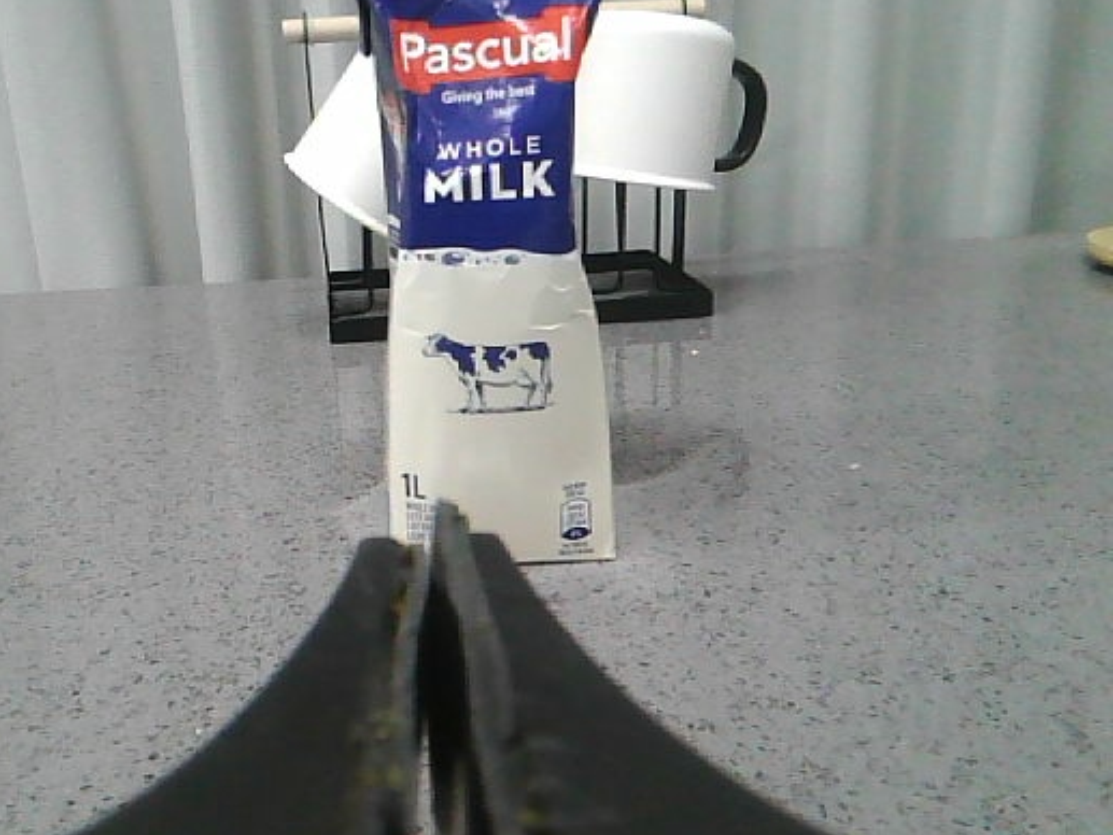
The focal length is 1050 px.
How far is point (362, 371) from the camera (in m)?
0.56
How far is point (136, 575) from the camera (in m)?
0.36
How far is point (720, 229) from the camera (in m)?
0.80
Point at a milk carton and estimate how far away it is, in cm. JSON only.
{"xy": [478, 5], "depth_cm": 29.3}
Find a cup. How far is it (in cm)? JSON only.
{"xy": [655, 74], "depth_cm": 54.9}
